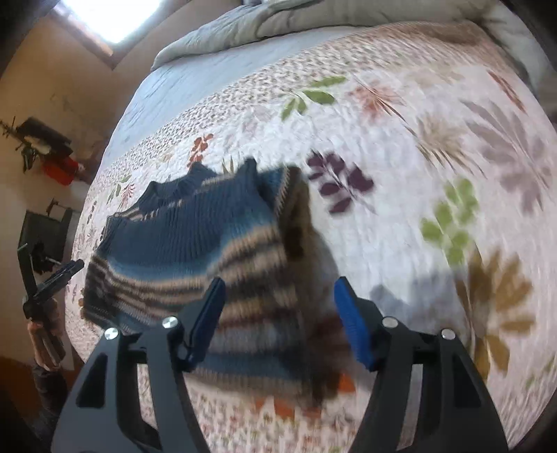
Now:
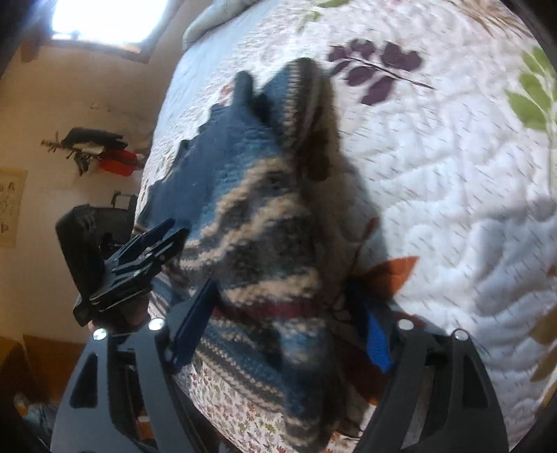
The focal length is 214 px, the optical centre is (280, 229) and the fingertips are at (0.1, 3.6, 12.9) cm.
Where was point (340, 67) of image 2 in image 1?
[317, 175]
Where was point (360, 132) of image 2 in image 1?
[324, 234]
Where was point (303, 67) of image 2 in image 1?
[294, 172]
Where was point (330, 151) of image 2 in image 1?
[302, 243]
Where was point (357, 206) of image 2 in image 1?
[320, 283]
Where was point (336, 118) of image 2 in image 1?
[309, 217]
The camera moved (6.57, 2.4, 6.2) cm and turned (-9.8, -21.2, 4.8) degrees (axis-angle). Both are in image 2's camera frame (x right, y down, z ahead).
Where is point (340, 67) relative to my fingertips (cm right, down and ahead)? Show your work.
Same point in image 1: (317, 175)
Lens distortion: too large to triangulate
Depth ~ 12.7 cm
Right of the camera ~ 4.7 cm
Down from the camera ~ -12.6 cm
From the fingertips = (right, down, depth) - fingertips = (4.7, -12.6, 12.7) - (0.1, 3.6, 12.9) = (4.6, -16.2, -0.2) cm
Between the fingers? no
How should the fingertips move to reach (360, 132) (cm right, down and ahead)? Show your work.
Same point in image 1: (324, 234)
Lens distortion: too large to triangulate
Depth ~ 11.3 cm
Right of the camera ~ 4.8 cm
Down from the camera ~ -5.8 cm
From the fingertips = (right, down, depth) - fingertips = (4.8, -5.8, 11.3) - (0.1, 3.6, 12.9) = (4.7, -9.4, -1.6) cm
Between the fingers? no
